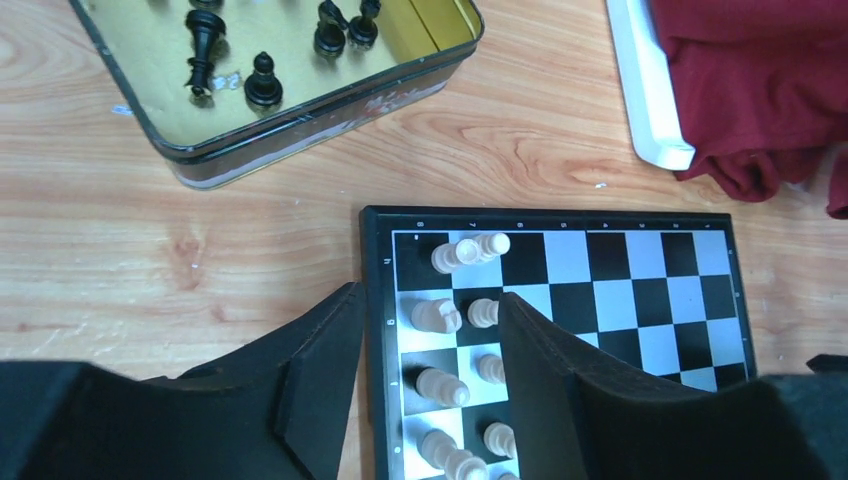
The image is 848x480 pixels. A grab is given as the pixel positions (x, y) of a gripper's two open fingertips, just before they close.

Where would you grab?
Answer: [[400, 364], [469, 406]]

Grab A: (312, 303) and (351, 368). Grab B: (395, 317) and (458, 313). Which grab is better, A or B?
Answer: B

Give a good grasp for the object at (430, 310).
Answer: [[390, 315], [463, 316]]

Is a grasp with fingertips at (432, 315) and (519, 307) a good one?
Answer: No

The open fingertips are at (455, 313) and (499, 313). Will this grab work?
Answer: Yes

